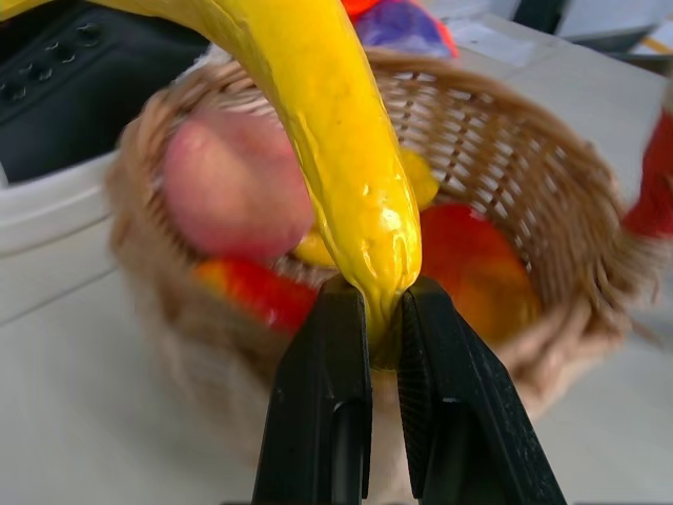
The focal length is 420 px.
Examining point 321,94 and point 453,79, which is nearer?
point 321,94

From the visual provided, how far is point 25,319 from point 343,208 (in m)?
0.196

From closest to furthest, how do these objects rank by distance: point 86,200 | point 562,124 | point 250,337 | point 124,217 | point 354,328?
1. point 354,328
2. point 250,337
3. point 124,217
4. point 562,124
5. point 86,200

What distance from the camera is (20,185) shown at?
213 mm

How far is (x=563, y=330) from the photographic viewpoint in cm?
10.9

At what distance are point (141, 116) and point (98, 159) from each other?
97 mm

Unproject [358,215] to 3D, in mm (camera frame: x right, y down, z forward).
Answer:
(4, -9, 88)

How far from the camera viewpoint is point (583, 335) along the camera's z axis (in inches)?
4.40

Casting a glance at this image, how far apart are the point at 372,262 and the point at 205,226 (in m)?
0.100

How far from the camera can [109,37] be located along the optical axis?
220 mm

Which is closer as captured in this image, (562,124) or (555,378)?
(555,378)

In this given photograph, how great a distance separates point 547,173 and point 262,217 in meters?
0.134

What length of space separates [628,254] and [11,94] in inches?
10.70

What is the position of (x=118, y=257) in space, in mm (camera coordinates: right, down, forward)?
(-66, 1, 123)

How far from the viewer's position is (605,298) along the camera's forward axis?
11.2cm

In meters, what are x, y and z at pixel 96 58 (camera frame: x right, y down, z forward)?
(-0.129, -0.106, 0.219)

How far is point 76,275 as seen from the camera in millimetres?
224

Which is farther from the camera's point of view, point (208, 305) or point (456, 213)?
point (456, 213)

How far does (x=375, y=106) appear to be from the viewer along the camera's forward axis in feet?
0.312

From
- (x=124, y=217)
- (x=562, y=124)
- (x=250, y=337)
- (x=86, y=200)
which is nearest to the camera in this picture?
(x=250, y=337)

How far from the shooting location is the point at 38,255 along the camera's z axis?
0.230 meters

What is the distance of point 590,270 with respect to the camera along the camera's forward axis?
0.115 m

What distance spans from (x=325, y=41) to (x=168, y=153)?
0.095 meters
